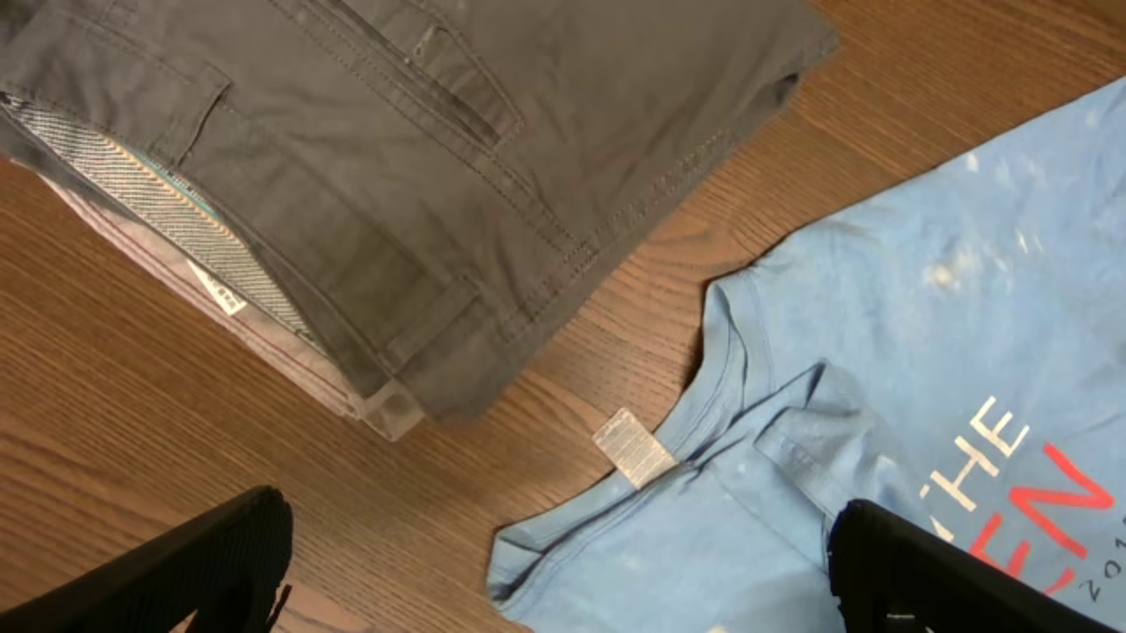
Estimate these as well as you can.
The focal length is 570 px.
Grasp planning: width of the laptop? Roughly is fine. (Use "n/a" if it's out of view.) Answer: n/a
